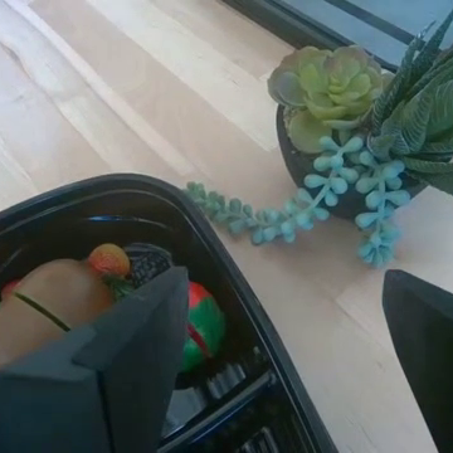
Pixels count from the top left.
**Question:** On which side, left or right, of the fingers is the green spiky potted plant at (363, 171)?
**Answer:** Right.

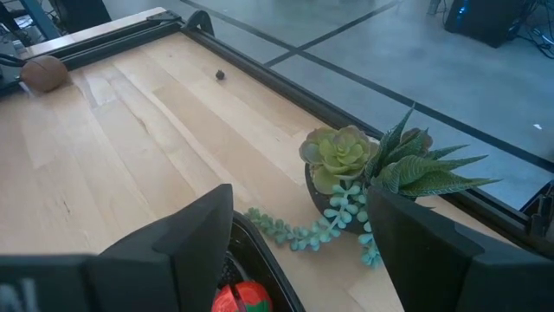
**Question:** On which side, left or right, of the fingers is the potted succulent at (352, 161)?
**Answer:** Right.

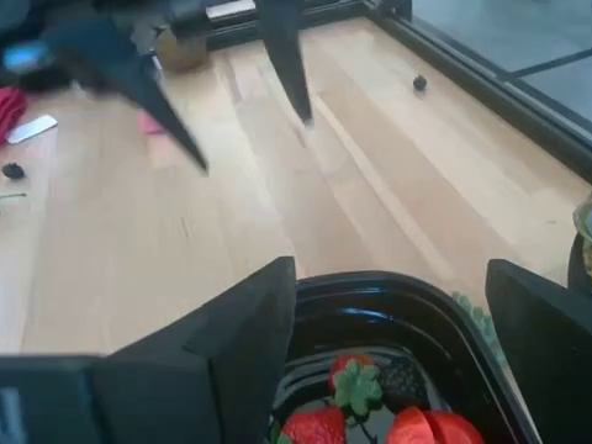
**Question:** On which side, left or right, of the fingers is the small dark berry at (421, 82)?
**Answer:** Right.

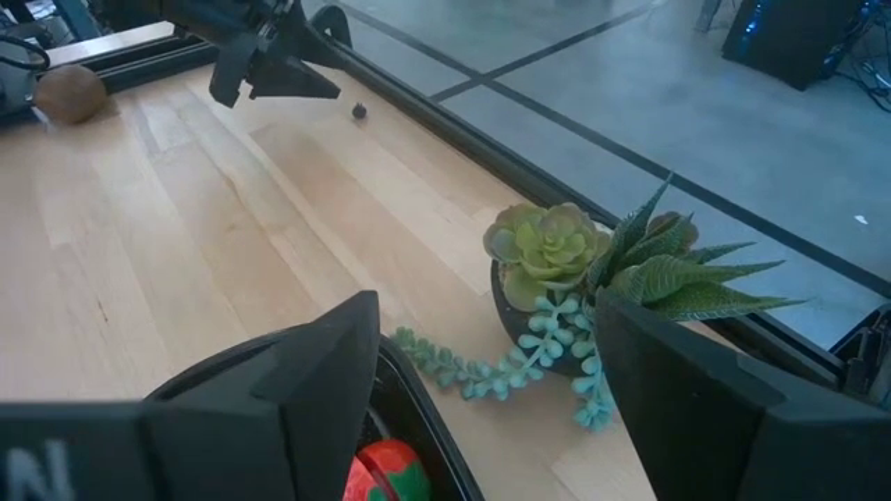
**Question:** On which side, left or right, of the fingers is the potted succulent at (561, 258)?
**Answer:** Right.

